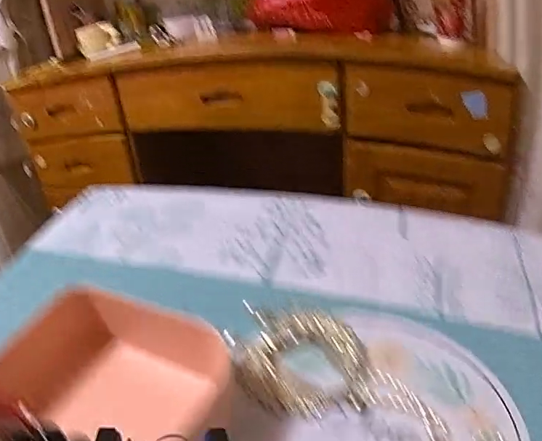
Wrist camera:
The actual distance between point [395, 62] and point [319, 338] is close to 662 millimetres.
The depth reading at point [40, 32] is 1147 millimetres.
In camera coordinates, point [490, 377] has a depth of 240 millimetres.
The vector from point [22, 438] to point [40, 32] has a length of 1324 millimetres.
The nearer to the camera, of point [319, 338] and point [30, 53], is point [319, 338].
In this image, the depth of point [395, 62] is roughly 774 millimetres.
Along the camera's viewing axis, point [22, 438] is 167 millimetres out.
